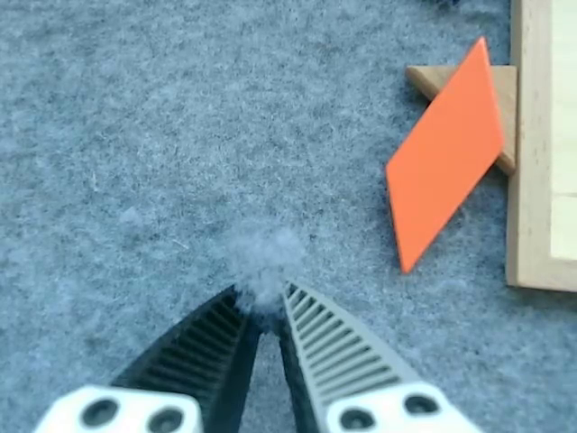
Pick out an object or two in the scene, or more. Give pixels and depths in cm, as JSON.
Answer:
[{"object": "plain wooden triangle", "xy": [433, 78], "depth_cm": 12.6}, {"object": "orange parallelogram", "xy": [446, 153], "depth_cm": 11.5}]

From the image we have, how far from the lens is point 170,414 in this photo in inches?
2.74

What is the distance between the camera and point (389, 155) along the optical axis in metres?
0.132

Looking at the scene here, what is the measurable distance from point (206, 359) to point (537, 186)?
0.103 m

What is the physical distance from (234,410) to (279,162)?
7.5 centimetres

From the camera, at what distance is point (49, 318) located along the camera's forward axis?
0.133m

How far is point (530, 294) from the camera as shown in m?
0.123

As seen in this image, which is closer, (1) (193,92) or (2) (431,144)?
(2) (431,144)

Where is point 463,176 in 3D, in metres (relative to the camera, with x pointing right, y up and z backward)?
(0.048, 0.011, -0.114)

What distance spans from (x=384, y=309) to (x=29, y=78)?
0.479 feet

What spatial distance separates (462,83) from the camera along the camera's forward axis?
4.51 inches

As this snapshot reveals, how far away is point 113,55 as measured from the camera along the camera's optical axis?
14.4 centimetres

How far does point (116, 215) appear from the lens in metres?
0.136

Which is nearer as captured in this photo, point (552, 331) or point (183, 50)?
point (552, 331)

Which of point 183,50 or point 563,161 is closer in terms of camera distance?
point 563,161

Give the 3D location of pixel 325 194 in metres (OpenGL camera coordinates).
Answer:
(0.011, 0.007, -0.132)

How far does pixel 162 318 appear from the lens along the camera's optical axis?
0.427 ft

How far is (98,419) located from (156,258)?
0.067 meters
